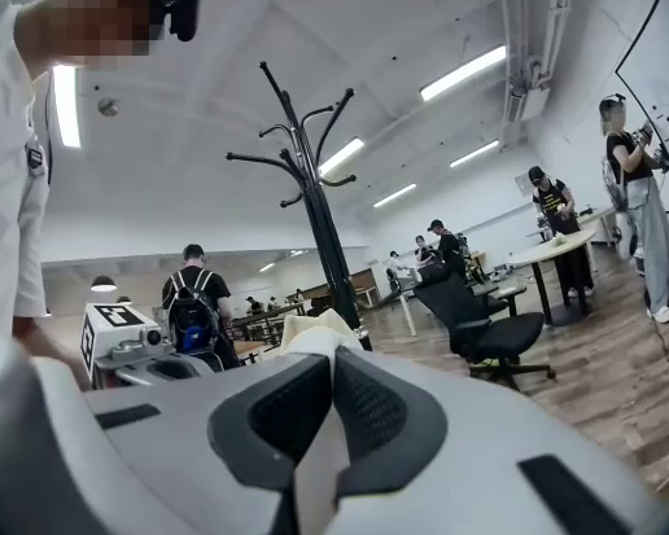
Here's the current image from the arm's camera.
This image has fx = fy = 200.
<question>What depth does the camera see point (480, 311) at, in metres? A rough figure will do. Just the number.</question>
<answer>1.33</answer>
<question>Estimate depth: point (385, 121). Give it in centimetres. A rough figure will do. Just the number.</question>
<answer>297</answer>
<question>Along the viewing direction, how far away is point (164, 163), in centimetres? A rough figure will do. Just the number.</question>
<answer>244</answer>
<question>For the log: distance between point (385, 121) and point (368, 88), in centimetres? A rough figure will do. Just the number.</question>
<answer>83</answer>
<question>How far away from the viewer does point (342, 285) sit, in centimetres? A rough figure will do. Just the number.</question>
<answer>43</answer>
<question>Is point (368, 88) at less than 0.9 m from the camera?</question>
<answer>no</answer>
